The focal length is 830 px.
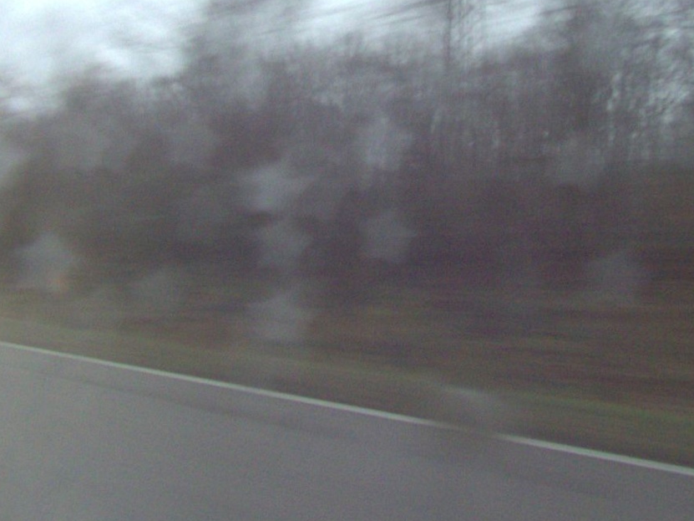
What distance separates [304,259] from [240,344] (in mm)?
1873

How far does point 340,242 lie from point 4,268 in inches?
369

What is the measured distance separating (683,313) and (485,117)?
3549 millimetres

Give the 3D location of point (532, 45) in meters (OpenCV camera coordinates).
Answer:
(2.24, -2.52, 10.01)

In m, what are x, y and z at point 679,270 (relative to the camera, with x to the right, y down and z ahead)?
(3.61, 0.10, 9.16)

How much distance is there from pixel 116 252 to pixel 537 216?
8879 mm

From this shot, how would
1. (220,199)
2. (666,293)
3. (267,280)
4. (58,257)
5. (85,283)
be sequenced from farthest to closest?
(58,257) → (85,283) → (220,199) → (267,280) → (666,293)

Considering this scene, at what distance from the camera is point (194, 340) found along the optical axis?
39.5 ft

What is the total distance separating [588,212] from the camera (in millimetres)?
9648

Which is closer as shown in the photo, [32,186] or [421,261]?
[421,261]

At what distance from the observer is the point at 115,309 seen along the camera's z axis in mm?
14397

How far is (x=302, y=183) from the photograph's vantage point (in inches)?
597

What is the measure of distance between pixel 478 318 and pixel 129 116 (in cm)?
865

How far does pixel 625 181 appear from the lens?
9.61m

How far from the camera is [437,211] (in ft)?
36.3

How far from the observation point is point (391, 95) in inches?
498

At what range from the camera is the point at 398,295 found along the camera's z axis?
10917 mm

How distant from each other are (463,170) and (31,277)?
10.4 meters

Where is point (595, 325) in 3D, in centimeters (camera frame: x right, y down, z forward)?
(262, 67, 892)

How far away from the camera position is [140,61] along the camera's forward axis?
16.1 meters

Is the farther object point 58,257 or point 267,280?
point 58,257

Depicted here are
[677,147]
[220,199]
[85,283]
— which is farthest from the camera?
[85,283]

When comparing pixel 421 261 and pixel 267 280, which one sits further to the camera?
pixel 267 280
